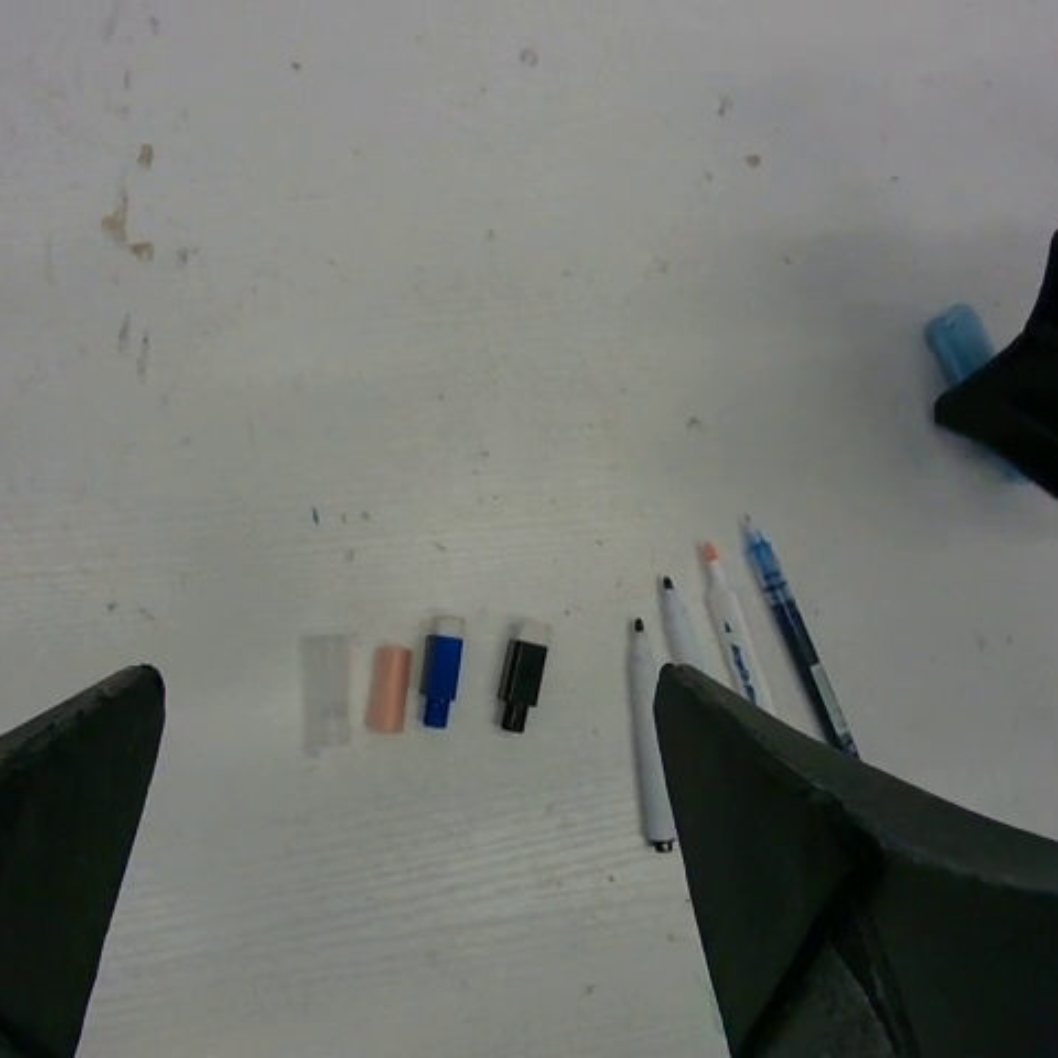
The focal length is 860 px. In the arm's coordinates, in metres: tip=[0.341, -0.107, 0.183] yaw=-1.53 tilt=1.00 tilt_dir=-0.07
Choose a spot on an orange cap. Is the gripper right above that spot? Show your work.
Orange cap: pixel (393, 660)
Where the gripper would land: (358, 669)
Gap right in the image ≈ 0.012 m
Gap up in the image ≈ 0.004 m
Image right, in the arm's axes = (cos(yaw), sin(yaw)) = (cos(-1.53), sin(-1.53)) = (0.041, -0.999)
Image up, in the arm's axes = (-sin(yaw), cos(yaw)) = (0.999, 0.041)
Move = gap right * image right + gap up * image up = 0.012 * (0.041, -0.999) + 0.004 * (0.999, 0.041) = (0.004, -0.012) m
Goal = tip + move = (0.341, -0.107) + (0.004, -0.012) = (0.345, -0.119) m
Distance to move = sqrt(0.004^2 + (-0.012)^2) = 0.013 m
Lined up (within 0.02 m)? 0.013 < 0.02, so yes
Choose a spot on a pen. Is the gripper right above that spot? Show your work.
Pen: pixel (765, 563)
Where the gripper would land: (358, 669)
Gap right in the image ≈ 0.163 m
Gap up in the image ≈ 0.042 m
Image right, in the arm's axes = (cos(yaw), sin(yaw)) = (cos(-1.53), sin(-1.53)) = (0.041, -0.999)
Image up, in the arm's axes = (-sin(yaw), cos(yaw)) = (0.999, 0.041)
Move = gap right * image right + gap up * image up = 0.163 * (0.041, -0.999) + 0.042 * (0.999, 0.041) = (0.049, -0.161) m
Goal = tip + move = (0.341, -0.107) + (0.049, -0.161) = (0.390, -0.268) m
Distance to move = sqrt(0.049^2 + (-0.161)^2) = 0.168 m
Lined up (within 0.02 m)? 0.168 >= 0.02, so no
